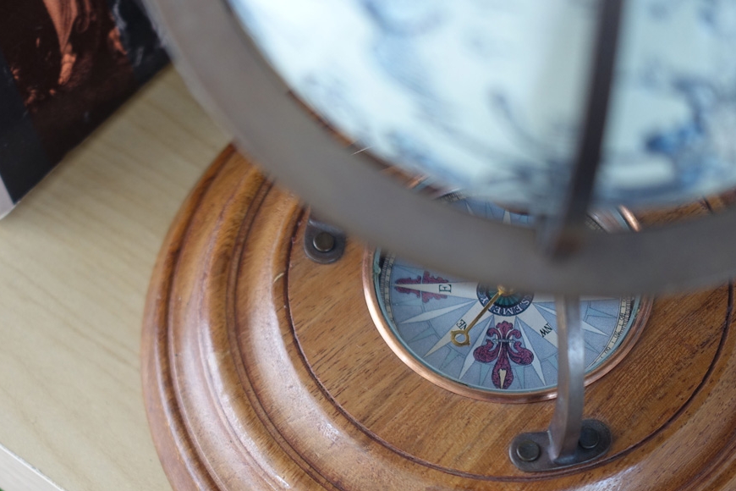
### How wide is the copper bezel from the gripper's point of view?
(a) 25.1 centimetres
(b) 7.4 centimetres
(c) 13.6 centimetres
b

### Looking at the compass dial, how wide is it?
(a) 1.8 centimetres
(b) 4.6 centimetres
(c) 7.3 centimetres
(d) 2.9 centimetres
c

